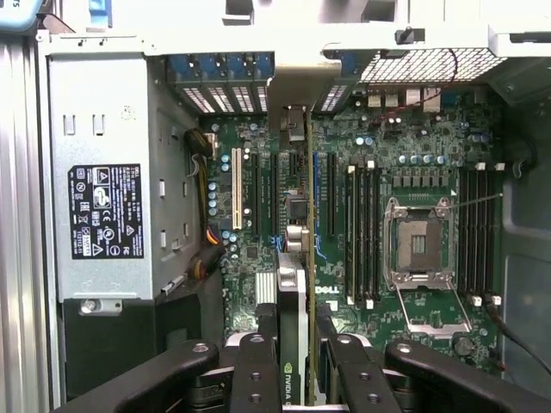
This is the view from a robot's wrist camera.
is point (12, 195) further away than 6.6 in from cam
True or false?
true
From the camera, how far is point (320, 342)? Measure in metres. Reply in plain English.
Looking through the camera, point (320, 342) is about 0.115 m away.
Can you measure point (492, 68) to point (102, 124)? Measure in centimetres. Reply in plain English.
Straight-line distance, point (492, 68) to point (102, 124): 32.6 cm.
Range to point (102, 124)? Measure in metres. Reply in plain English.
The estimated depth of point (102, 124) from the camera is 0.231 m.
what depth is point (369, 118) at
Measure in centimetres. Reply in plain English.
The range from the camera to point (369, 118) is 37.1 cm.
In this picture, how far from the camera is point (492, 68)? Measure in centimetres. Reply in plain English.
Relative to the camera, point (492, 68) sits at a depth of 29.7 cm.
